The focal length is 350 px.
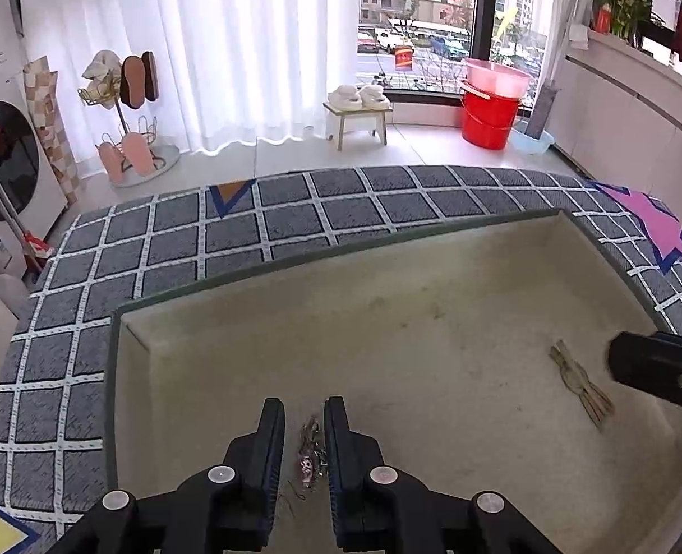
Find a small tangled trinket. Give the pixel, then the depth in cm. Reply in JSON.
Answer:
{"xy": [309, 455], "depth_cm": 12.6}

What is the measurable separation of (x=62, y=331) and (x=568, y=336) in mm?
313

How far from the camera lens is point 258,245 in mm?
221

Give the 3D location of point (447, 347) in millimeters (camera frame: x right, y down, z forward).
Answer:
(54, 34, 166)

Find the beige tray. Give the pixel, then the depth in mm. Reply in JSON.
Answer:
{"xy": [415, 295], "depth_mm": 188}

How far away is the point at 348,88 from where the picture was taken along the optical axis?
4.600 feet

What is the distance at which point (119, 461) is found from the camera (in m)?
0.095

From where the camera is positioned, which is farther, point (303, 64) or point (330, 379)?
point (303, 64)

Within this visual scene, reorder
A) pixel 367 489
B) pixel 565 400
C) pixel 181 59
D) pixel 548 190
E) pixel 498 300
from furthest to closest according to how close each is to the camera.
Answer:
pixel 181 59
pixel 548 190
pixel 498 300
pixel 565 400
pixel 367 489

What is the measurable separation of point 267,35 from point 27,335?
1.546 m

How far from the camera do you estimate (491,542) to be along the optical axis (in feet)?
0.153

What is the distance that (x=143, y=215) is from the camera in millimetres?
246

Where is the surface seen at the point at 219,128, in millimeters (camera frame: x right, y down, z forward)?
(-571, -749, 1518)

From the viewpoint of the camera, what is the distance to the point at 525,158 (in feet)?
5.365

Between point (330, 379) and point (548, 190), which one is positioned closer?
point (330, 379)

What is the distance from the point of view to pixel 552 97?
152.4cm

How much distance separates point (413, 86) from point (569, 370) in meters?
1.917

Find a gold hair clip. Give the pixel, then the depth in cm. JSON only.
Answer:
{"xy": [580, 388], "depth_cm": 14.8}

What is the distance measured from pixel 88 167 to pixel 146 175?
0.446 meters

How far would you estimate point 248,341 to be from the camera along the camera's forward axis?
16.4cm
